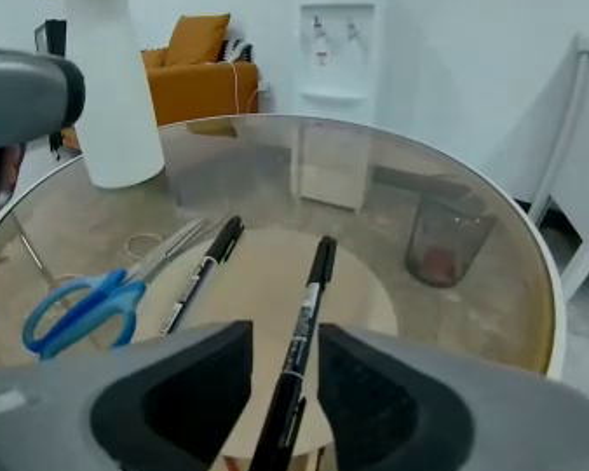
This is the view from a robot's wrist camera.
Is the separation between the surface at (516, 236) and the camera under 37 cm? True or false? true
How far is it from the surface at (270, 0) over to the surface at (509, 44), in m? About 1.053 m.
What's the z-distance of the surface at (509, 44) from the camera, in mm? Roughly 664 mm from the viewpoint.
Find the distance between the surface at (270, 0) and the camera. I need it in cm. Somewhere near 93.5 cm.
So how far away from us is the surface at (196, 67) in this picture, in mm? I'd say 872 mm.
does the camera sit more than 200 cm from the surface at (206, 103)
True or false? false
